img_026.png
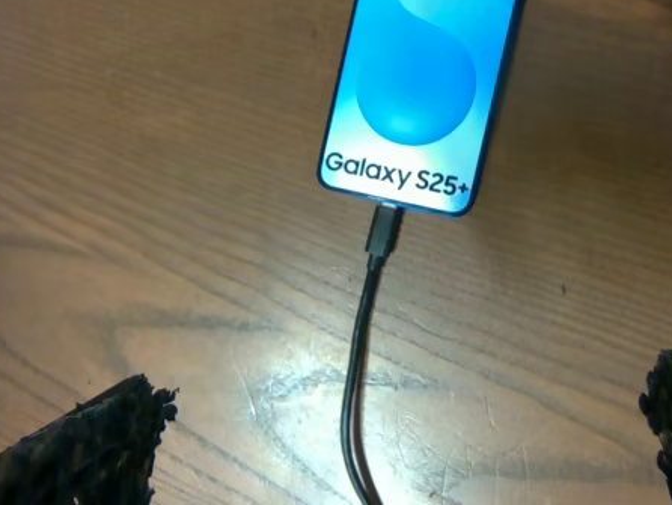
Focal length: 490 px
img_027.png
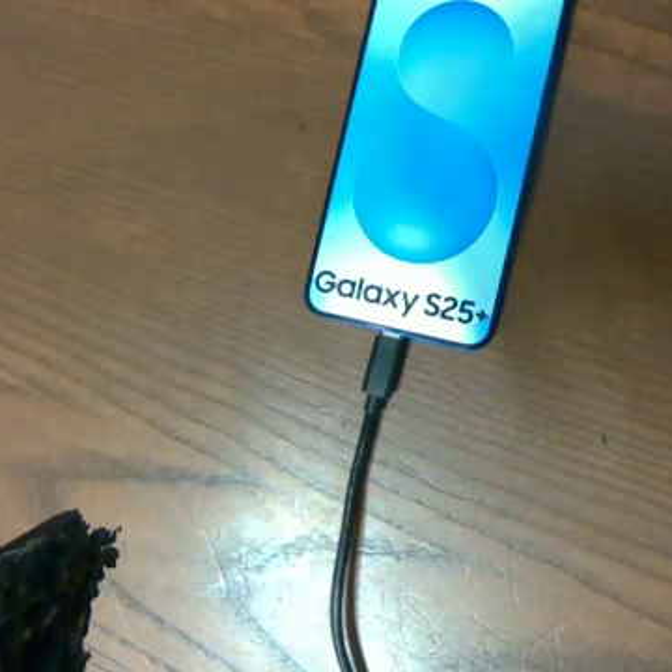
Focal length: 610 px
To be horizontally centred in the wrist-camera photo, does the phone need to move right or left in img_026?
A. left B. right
A
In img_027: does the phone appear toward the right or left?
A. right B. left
A
